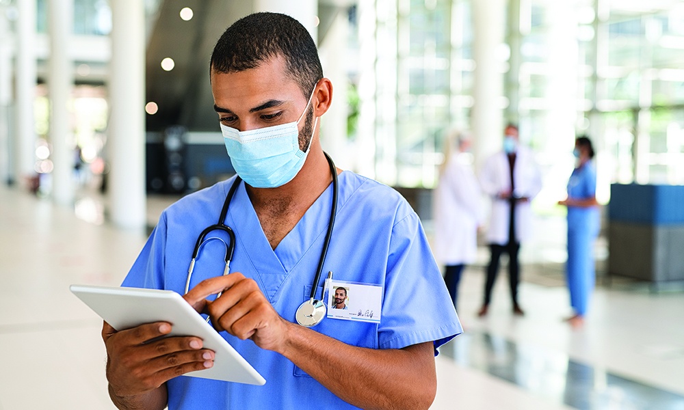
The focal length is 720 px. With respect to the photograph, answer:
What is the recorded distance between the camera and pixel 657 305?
6.89 metres

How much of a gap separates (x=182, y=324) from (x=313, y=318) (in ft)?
0.95

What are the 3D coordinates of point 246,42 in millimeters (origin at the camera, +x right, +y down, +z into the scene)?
(-177, -302, 1333)

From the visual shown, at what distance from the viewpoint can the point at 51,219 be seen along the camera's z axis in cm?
1354

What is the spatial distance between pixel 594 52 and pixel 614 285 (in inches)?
217

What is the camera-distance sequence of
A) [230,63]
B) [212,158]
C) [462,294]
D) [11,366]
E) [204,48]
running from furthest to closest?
[212,158], [204,48], [462,294], [11,366], [230,63]

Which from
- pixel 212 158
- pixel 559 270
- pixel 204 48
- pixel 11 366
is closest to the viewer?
pixel 11 366

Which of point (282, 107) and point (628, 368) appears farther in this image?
point (628, 368)

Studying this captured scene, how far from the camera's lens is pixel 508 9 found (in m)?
14.2

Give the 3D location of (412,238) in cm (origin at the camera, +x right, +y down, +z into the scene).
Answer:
(14, 7, 142)

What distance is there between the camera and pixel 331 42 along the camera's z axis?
52.6 ft

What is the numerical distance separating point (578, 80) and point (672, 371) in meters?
8.72

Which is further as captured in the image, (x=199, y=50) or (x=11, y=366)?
(x=199, y=50)

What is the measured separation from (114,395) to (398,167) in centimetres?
1719

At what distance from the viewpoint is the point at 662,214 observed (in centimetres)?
767

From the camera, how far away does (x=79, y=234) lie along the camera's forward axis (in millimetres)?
11398

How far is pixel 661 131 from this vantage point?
10.7m

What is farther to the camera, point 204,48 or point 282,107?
point 204,48

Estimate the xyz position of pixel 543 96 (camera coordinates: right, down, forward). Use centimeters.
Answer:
(379, -204, 1349)

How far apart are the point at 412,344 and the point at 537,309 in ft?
18.1

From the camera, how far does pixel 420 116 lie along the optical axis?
17.6 metres

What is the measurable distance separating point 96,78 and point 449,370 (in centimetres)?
2802

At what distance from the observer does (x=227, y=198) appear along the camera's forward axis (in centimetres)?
152
